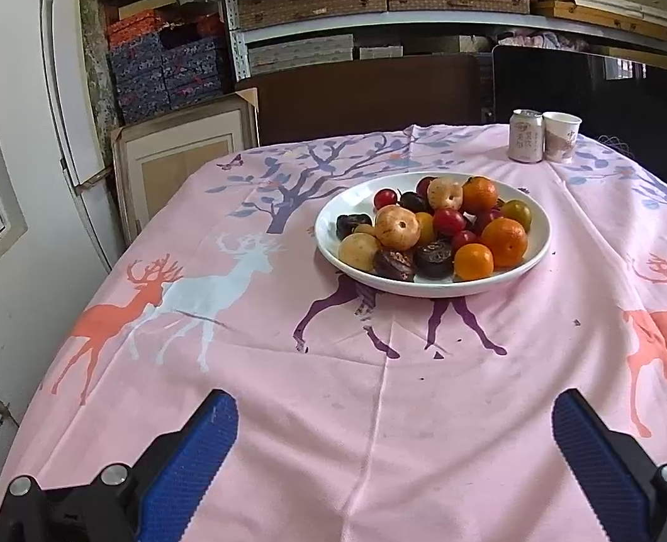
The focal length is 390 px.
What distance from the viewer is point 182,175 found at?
139.4 cm

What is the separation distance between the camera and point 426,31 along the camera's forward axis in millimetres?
1273

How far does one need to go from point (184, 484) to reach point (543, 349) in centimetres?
27.8

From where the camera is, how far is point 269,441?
0.242 metres

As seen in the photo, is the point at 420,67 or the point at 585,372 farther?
the point at 420,67

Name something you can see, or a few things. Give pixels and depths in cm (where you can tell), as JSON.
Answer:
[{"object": "drink can", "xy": [526, 135], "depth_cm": 58.2}, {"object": "paper cup", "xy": [560, 137], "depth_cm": 56.6}, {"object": "pink deer-print tablecloth", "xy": [400, 407], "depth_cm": 25.2}, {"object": "white plate", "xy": [516, 275]}]

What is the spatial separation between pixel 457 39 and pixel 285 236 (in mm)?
1207

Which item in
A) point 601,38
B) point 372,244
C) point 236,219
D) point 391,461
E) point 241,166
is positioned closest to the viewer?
point 391,461

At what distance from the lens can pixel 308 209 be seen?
21.33 inches

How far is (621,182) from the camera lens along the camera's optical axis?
481 millimetres

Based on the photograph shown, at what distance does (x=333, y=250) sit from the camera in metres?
0.405

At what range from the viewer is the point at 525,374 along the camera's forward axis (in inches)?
9.93

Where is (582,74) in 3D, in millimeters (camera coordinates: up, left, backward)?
(743, -873, -1066)

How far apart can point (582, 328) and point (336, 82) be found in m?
1.263

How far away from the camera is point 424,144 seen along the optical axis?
2.361 ft

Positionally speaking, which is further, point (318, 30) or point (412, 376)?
point (318, 30)

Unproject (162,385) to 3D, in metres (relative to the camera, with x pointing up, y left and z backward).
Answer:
(-0.092, 0.146, -0.292)

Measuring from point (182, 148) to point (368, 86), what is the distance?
0.729 m
